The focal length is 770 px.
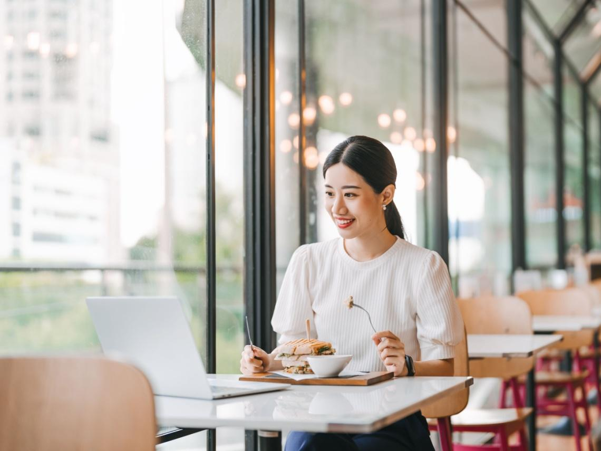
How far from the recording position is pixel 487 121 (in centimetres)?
591

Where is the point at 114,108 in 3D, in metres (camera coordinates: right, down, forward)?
(-0.54, -0.34, 2.25)

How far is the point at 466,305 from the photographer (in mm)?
3361

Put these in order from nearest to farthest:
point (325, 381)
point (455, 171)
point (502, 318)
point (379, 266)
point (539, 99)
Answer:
point (325, 381), point (379, 266), point (502, 318), point (455, 171), point (539, 99)

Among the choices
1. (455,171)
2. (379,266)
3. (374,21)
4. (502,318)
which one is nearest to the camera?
(379,266)

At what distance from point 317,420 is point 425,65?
352 cm

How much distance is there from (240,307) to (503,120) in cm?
424

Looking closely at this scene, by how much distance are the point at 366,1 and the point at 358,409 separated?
9.67 ft

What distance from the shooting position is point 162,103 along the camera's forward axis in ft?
7.67

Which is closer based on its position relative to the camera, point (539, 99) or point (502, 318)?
point (502, 318)

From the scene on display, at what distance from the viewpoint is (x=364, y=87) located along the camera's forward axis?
3.79 metres

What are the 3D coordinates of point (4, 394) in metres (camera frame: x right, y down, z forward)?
(-0.46, 0.26, 1.19)

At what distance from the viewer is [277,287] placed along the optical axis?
111 inches

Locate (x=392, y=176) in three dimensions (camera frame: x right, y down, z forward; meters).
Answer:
(0.25, -0.13, 2.05)

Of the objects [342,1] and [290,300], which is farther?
[342,1]

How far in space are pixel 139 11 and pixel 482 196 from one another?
13.0 feet

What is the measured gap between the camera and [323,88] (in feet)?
10.7

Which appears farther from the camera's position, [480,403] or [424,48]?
[480,403]

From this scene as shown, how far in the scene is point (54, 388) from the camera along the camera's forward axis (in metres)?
1.17

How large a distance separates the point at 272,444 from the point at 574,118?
925 cm

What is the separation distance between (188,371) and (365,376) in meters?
0.44

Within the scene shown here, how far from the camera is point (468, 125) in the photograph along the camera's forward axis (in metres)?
5.37

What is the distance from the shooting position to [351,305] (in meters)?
1.97
